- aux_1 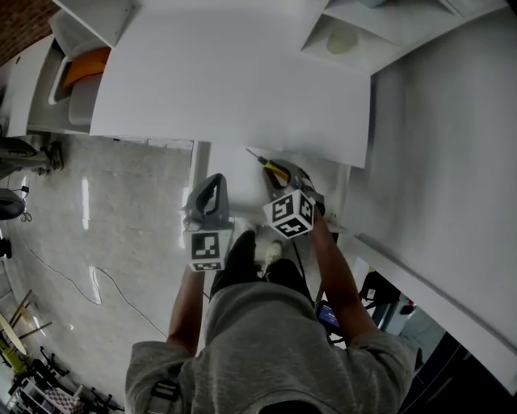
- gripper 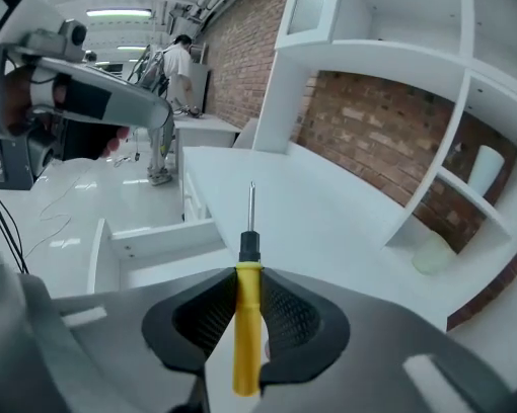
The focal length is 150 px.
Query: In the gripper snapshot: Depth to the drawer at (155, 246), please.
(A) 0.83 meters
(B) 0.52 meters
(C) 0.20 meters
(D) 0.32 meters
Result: D
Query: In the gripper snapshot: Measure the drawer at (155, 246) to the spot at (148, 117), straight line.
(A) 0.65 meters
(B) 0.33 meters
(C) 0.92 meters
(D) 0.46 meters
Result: B
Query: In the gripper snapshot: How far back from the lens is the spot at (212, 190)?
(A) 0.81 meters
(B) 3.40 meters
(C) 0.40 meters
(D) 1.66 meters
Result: C
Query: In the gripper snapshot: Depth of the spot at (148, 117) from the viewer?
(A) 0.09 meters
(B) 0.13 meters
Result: A
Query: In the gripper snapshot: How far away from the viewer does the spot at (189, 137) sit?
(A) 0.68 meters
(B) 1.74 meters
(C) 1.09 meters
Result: C
